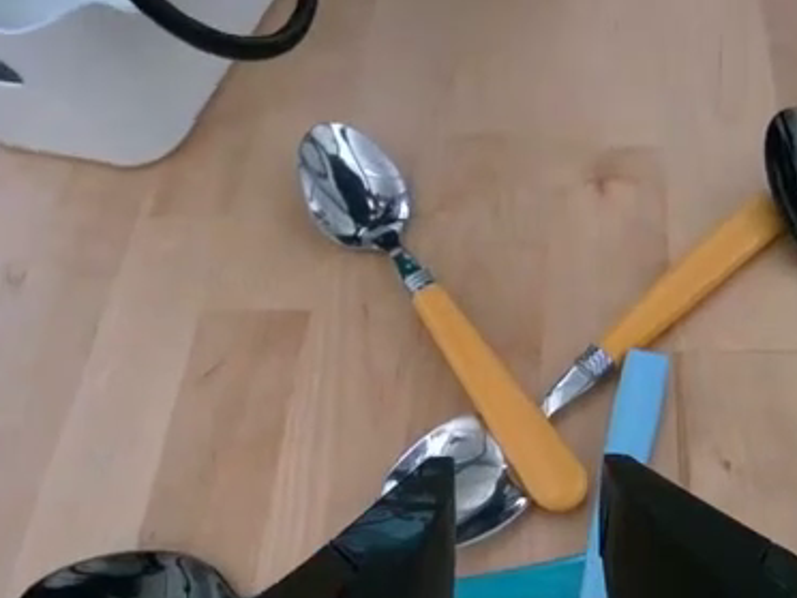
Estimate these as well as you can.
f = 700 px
What is the Euclidean distance from the gripper fingertips to the orange-handled spoon seen at (418, 294)?
About 160 mm.
Would lining up on the blue handle seen at (626, 421) mean heading right? Reply YES or NO.
YES.
What's the approach distance from the fingertips to the blue handle seen at (626, 421)?
About 110 mm.
